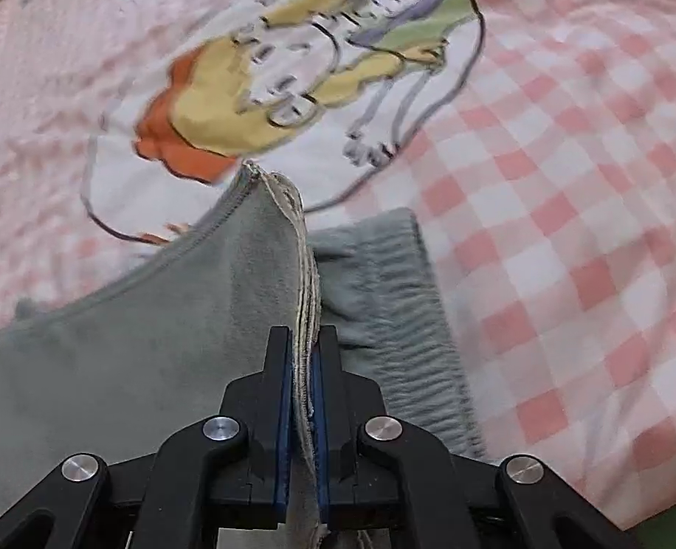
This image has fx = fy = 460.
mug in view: nope
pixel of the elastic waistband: x=395, y=317
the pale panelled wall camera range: no pale panelled wall visible
